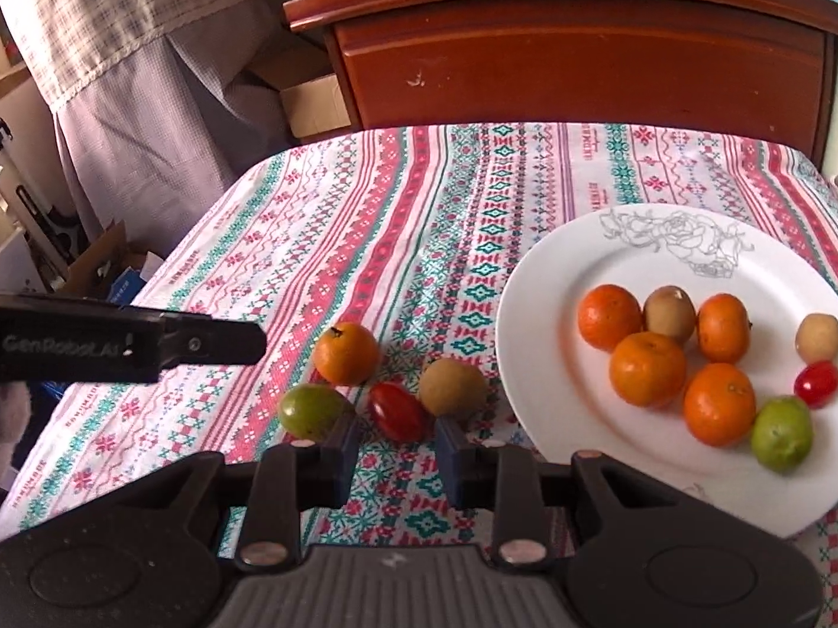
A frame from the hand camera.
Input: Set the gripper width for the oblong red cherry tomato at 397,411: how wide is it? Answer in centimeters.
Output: 2.1
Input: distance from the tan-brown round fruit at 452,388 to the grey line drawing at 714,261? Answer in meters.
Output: 0.182
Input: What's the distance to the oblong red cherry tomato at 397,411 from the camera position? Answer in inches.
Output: 7.3
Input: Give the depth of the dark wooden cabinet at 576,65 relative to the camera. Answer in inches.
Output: 11.4
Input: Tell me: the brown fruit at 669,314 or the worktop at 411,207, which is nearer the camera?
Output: brown fruit
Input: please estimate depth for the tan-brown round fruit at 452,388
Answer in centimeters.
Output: 18.1
